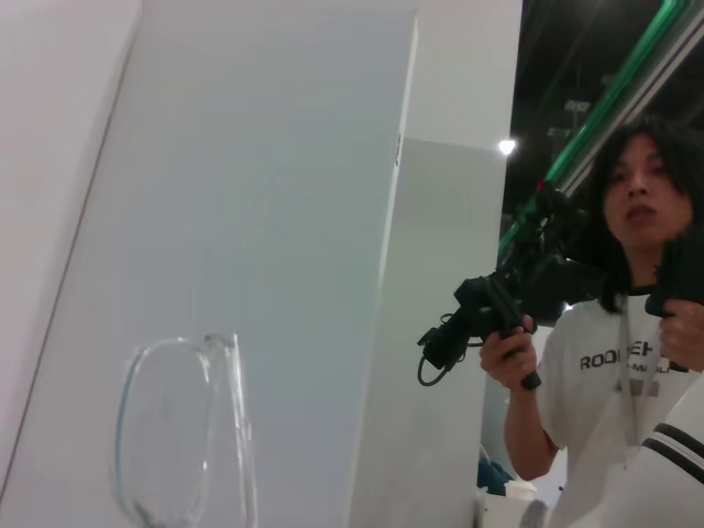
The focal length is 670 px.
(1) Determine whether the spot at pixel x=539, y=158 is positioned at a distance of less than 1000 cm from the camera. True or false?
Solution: true
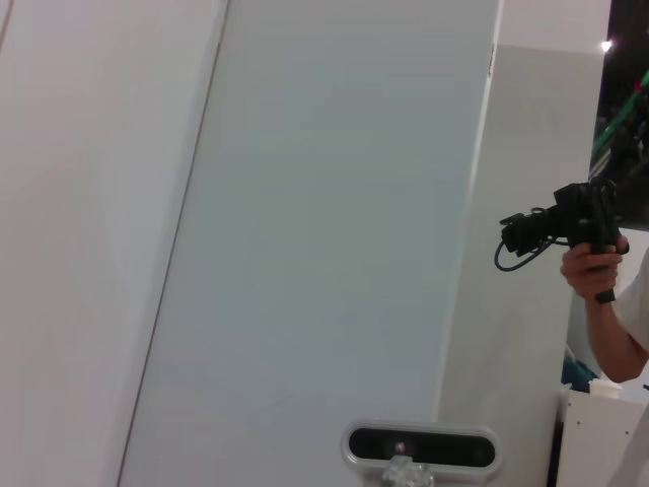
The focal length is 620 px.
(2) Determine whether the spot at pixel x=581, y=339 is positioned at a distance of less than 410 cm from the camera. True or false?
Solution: true
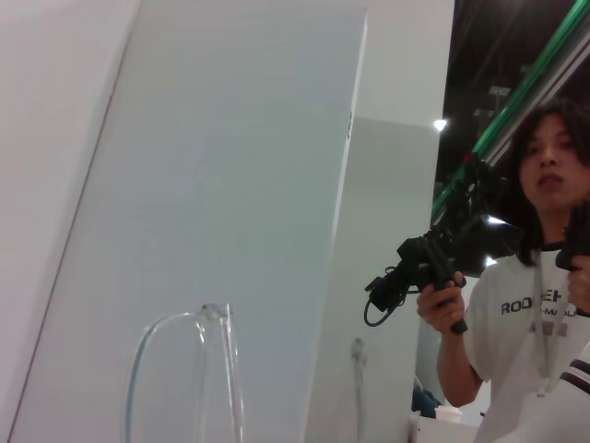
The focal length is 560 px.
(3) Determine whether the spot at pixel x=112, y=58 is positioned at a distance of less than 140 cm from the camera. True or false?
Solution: true
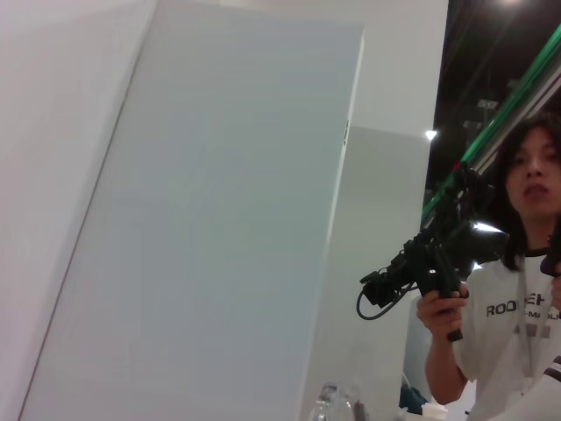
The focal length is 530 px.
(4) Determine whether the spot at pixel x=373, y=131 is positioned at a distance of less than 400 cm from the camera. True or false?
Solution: true
